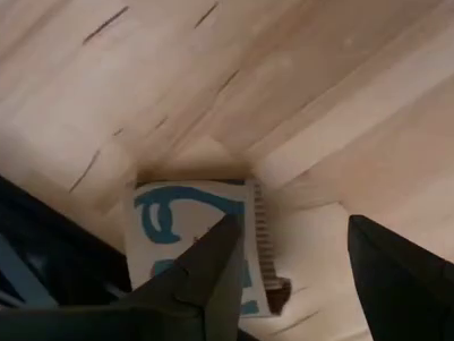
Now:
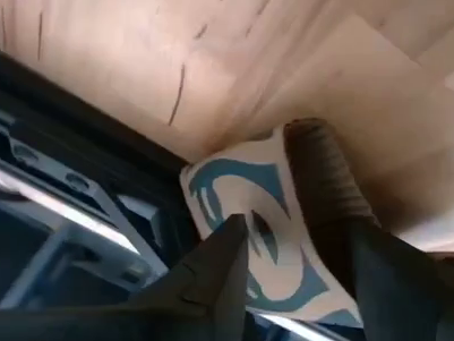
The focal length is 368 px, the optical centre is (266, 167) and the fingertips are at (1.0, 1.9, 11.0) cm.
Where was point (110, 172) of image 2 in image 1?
[12, 227]
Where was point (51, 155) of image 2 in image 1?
out of view
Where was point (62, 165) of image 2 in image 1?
out of view
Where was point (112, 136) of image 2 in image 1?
[16, 199]
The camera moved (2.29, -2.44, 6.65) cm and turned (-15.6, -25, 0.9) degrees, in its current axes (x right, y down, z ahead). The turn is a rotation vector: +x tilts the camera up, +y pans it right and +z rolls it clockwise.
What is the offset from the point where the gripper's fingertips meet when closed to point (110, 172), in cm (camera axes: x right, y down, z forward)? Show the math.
Match in image 1: (12, 227)
Lens distortion: small
With the camera's turn undone = (12, 227) rotated by (15.6, 25, -0.9) degrees = (205, 125)
Shift in x = 205 - 110 = 95 px
Pixels from centre = 205 - 266 = -61 px
Depth = (focal length × move right - pixels from centre × move ahead) / shift = (368 × 2.29 - (-61) × 6.65) / 95 = (842.72 - (-405.65)) / 95 = 1248.37 / 95 = 13.1 cm
Right of the camera = (x - centre x) × depth / focal length = (110 - 266) × 13.1 / 368 = -5.6 cm
Down from the camera = (y - centre y) × depth / focal length = (172 - 167) × 13.1 / 368 = 0.2 cm
Offset = (right, down, depth) - fingertips = (-5.6, 0.2, 13.1) - (1.0, 1.9, 11.0) = (-6.6, -1.7, 2.1) cm
Between the fingers? no
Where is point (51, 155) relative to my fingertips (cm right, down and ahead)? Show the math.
Match in image 1: out of view, so can't triangulate
Estimated depth ≈ 13.3 cm
Right of the camera = (x - centre x) × depth / focal length = (51 - 266) × 13.3 / 368 = -7.8 cm
Down from the camera = (y - centre y) × depth / focal length = (155 - 167) × 13.3 / 368 = -0.4 cm
Offset = (right, down, depth) - fingertips = (-7.8, -0.4, 13.3) - (1.0, 1.9, 11.0) = (-8.8, -2.3, 2.3) cm
Between the fingers? no
